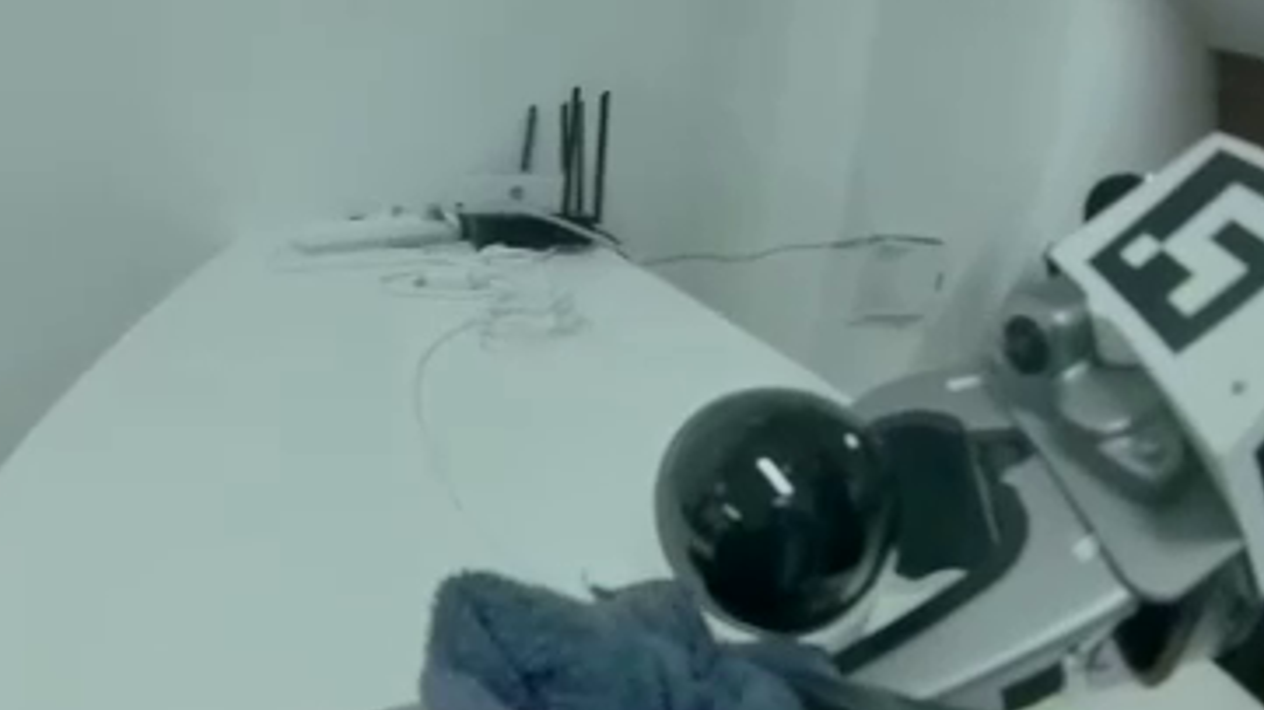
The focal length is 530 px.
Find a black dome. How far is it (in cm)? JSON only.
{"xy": [775, 508], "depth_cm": 10.6}
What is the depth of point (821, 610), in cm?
11.1
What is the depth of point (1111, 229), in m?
0.117
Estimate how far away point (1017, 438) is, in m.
0.135
